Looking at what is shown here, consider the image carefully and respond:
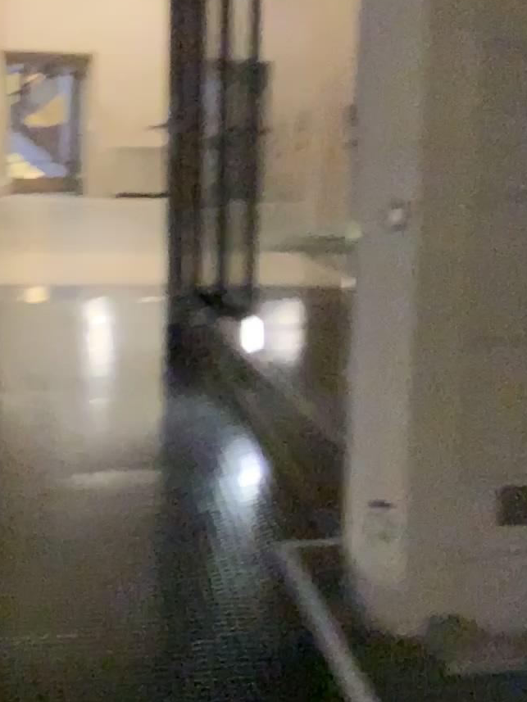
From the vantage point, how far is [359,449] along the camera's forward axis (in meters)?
3.76

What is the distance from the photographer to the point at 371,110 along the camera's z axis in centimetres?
361

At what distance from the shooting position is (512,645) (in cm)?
377

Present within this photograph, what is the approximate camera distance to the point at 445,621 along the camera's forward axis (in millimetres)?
3704

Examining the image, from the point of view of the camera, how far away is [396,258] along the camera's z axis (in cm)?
359

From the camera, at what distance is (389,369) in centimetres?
365
